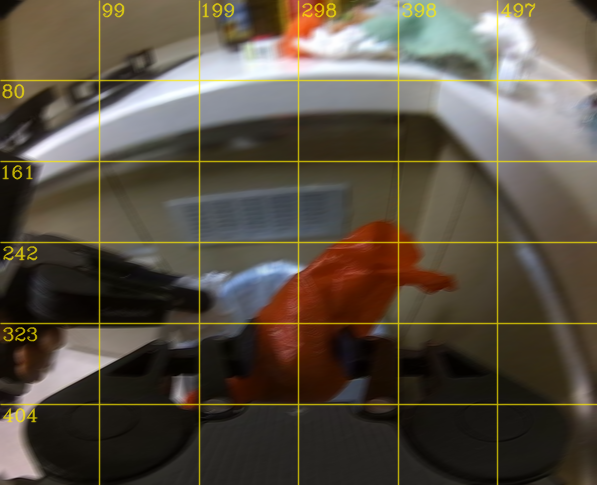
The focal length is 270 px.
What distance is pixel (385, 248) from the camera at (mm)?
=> 134
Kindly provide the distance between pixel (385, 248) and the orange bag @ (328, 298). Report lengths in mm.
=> 39
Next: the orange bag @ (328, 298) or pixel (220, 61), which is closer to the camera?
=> orange bag @ (328, 298)
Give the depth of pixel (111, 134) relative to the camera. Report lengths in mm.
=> 233
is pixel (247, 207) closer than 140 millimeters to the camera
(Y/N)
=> N
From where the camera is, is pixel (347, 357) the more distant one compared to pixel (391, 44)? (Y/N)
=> N
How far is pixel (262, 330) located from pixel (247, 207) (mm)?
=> 242
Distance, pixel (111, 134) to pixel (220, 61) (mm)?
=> 232
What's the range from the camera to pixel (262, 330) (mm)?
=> 124
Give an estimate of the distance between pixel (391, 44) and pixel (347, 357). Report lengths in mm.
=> 301
